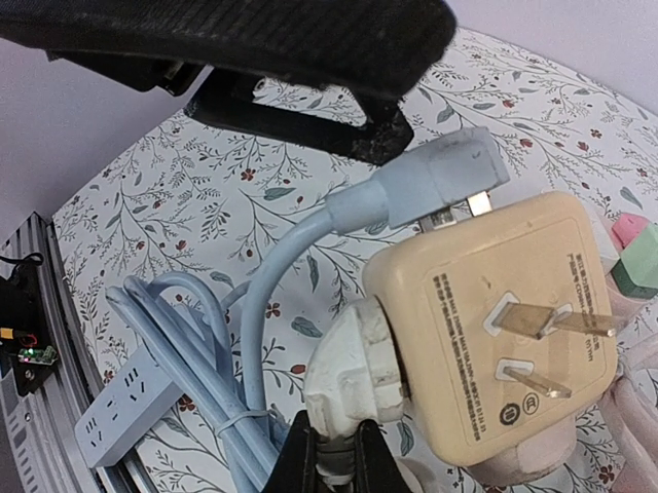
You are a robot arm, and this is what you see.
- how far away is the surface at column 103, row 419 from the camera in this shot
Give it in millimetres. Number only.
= 213
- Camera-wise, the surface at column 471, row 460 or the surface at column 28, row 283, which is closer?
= surface at column 471, row 460
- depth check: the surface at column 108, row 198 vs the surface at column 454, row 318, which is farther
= surface at column 108, row 198
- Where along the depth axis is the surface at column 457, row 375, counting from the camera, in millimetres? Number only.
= 66
